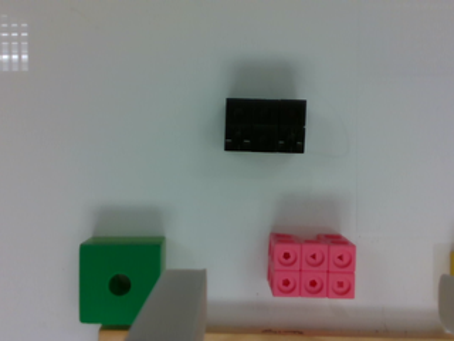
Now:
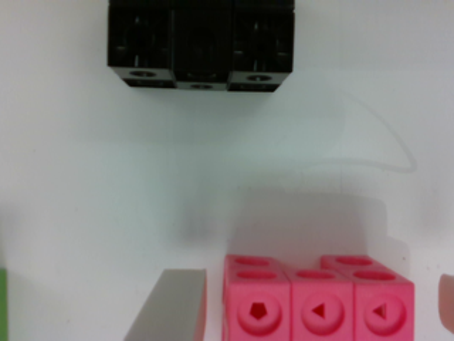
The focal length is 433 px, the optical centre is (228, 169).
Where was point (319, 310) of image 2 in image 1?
[313, 256]
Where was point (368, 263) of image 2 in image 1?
[339, 237]
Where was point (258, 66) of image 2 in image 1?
[289, 148]
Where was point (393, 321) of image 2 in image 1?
[346, 262]
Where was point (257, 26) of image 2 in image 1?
[289, 133]
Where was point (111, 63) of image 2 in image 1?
[225, 149]
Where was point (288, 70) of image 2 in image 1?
[302, 152]
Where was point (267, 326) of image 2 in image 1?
[290, 262]
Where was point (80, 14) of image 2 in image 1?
[203, 115]
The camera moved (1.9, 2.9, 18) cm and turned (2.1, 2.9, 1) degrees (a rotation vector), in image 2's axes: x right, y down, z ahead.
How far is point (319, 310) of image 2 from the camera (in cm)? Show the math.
In image 1: (313, 256)
Lens distortion: small
Corrected for the turn = (313, 256) rotated by (-2.1, -2.9, -1) degrees = (293, 270)
Parallax in y = 270 - 310 = -40 px
Pixels from centre = 270 - 169 = 101 px
Depth = (focal length * move down - pixels from centre * move ahead) / parallax = (433 * 2.9 - 101 * 18) / (-40) = (1255.7 - 1818) / (-40) = -562.3 / (-40) = 14.1 cm
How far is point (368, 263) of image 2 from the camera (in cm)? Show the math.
In image 1: (339, 237)
Lens distortion: small
Corrected for the turn = (339, 237) rotated by (-2.1, -2.9, -1) degrees = (318, 251)
Parallax in x = 318 - 368 = -50 px
Pixels from centre = 318 - 228 = 90 px
Depth = (focal length * move right - pixels from centre * move ahead) / parallax = (433 * 1.9 - 90 * 18) / (-50) = (822.7 - 1620) / (-50) = -797.3 / (-50) = 15.9 cm
